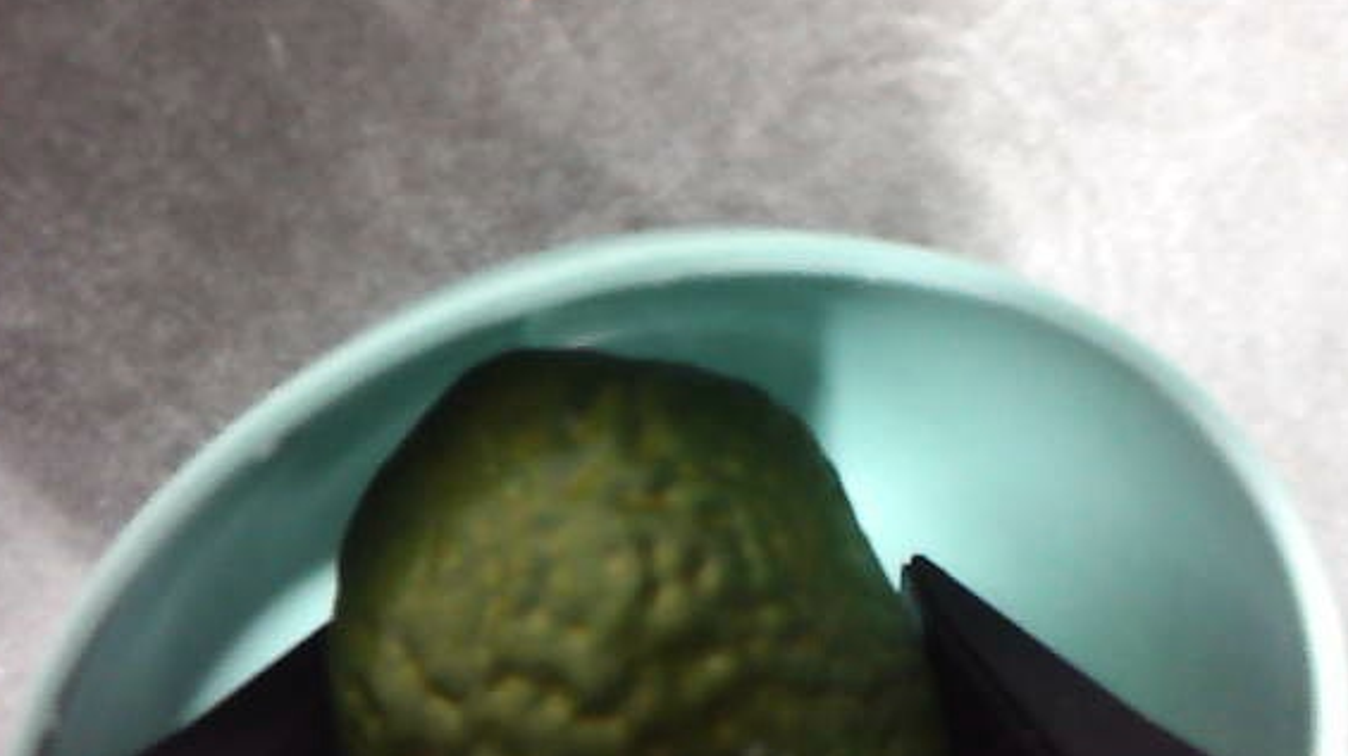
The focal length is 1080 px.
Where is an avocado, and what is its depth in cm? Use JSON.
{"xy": [631, 673], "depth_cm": 7.4}
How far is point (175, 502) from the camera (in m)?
0.124
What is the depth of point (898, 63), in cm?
13.8
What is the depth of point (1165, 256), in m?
0.152
